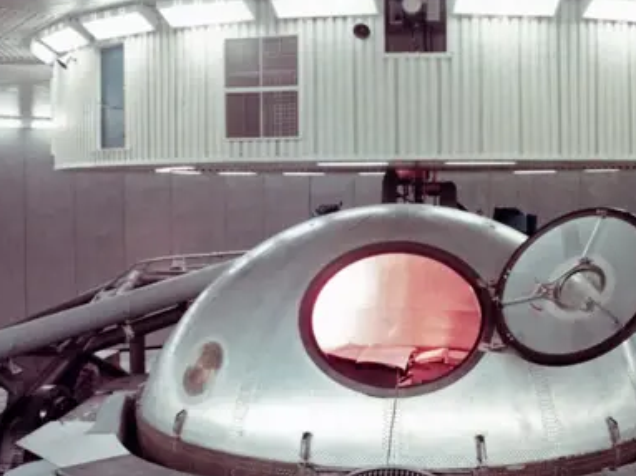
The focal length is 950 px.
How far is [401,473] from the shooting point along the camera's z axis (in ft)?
20.1

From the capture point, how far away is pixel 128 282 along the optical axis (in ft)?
40.2

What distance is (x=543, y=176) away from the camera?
2168 centimetres

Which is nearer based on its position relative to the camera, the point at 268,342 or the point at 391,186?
the point at 268,342

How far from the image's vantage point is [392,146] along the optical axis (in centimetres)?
1043

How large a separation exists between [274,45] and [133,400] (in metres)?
4.52

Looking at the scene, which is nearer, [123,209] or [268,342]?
[268,342]

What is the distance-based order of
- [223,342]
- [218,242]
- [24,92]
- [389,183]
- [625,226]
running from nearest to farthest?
1. [625,226]
2. [223,342]
3. [389,183]
4. [24,92]
5. [218,242]

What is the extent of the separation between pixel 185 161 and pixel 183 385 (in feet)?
15.0

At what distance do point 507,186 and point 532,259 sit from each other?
16.0 metres

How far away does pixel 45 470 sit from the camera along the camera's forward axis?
650cm

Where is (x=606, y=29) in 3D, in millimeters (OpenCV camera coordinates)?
(3297, -2394, 10607)

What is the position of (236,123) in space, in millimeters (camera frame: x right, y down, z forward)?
(-920, -1308, 10983)

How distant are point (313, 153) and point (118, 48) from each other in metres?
3.08

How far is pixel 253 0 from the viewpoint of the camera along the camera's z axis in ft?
35.3

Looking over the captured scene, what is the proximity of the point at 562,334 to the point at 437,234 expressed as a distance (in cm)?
145

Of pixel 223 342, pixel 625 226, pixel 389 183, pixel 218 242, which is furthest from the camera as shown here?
pixel 218 242

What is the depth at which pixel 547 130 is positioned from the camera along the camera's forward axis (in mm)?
10509

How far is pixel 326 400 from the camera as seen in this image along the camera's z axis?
641 centimetres

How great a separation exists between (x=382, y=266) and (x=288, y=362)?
1824 millimetres

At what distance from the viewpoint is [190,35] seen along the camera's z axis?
11.3 metres

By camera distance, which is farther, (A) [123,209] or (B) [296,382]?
(A) [123,209]

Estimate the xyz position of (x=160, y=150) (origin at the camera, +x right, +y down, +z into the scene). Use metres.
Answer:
(-1.85, -1.04, 11.44)
